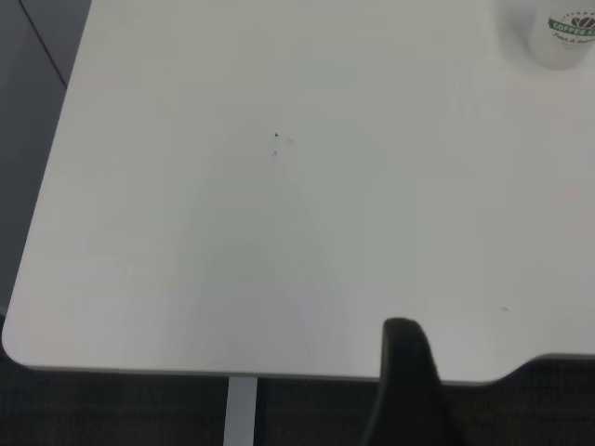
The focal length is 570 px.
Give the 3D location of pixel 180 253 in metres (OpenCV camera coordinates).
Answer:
(-0.111, 0.021, 0.514)

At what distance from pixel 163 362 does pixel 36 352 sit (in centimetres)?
10.6

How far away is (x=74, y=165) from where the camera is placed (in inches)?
21.83

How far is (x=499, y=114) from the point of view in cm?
57.2

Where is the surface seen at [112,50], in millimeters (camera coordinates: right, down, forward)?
(-204, -193, 616)

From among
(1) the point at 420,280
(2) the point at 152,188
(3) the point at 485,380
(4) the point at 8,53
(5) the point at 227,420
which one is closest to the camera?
(3) the point at 485,380

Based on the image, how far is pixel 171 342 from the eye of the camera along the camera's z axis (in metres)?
0.48

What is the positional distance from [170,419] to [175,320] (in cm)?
88.6

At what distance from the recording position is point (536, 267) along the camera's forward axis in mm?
503

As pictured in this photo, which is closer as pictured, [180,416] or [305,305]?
[305,305]

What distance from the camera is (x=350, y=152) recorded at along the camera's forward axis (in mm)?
556

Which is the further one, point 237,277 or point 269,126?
point 269,126

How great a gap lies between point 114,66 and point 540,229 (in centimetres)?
45.6

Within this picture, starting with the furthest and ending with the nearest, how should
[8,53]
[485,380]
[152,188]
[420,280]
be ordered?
[8,53] → [152,188] → [420,280] → [485,380]

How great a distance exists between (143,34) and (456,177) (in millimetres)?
367

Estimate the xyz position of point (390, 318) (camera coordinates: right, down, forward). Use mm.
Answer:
(74, 75, 482)

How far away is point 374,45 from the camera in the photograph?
0.61 meters

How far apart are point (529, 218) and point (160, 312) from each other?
13.40 inches

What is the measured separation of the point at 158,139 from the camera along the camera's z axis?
0.57 meters

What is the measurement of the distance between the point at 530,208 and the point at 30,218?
834 millimetres

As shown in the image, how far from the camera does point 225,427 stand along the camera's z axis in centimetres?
125.0

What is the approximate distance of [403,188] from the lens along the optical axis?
0.54 m

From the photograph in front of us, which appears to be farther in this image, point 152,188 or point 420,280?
point 152,188
